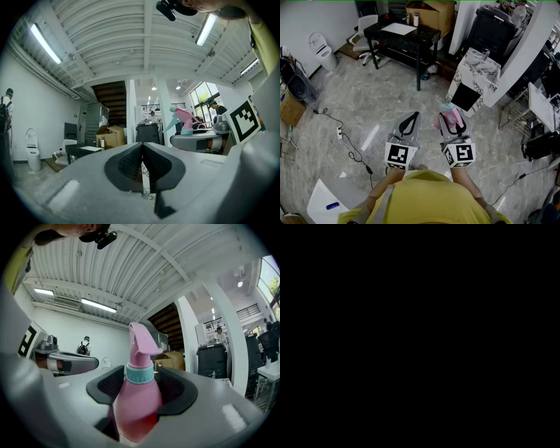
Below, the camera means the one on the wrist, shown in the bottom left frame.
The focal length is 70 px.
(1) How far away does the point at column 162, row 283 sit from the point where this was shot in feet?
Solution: 4.7ft
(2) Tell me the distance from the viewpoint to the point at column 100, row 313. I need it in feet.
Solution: 9.1ft
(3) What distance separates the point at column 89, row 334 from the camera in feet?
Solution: 8.3ft
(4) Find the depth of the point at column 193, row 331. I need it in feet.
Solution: 5.5ft
